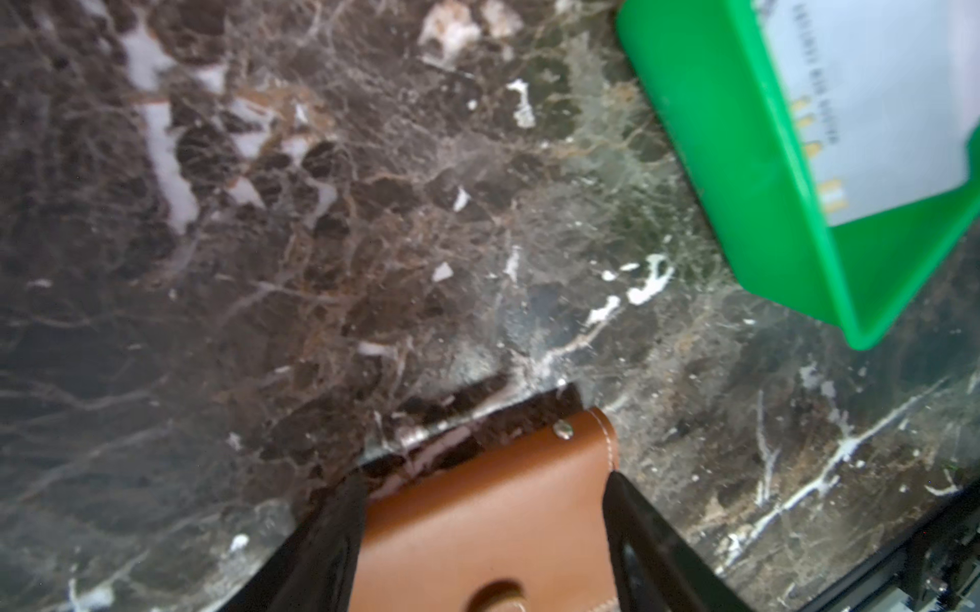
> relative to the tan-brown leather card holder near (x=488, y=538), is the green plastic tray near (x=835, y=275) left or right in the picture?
right
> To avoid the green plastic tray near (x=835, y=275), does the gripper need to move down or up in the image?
down
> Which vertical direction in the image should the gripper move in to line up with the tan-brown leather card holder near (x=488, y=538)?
down
